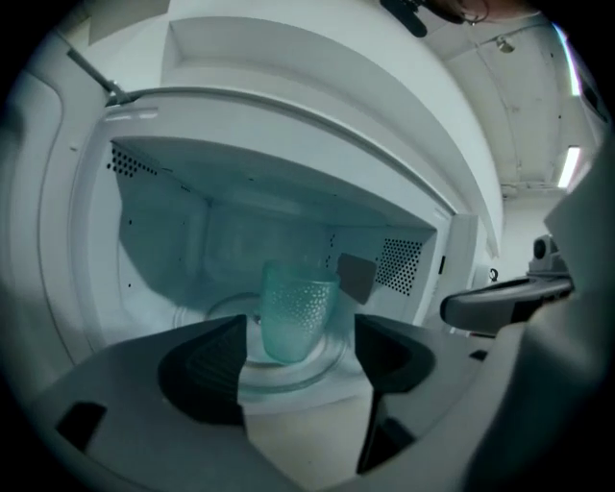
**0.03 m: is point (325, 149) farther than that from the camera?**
Yes.

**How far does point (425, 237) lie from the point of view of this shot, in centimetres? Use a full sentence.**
The distance between the lens and point (425, 237) is 14 cm.

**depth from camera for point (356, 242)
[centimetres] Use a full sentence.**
Along the camera's viewing axis, point (356, 242) is 25 cm out.

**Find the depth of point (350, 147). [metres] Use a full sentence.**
The distance from the camera to point (350, 147) is 0.08 m.

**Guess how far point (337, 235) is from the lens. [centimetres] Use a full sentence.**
The camera sees point (337, 235) at a depth of 31 cm.

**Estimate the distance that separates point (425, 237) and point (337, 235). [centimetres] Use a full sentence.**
The distance separating point (425, 237) and point (337, 235) is roughly 19 cm.

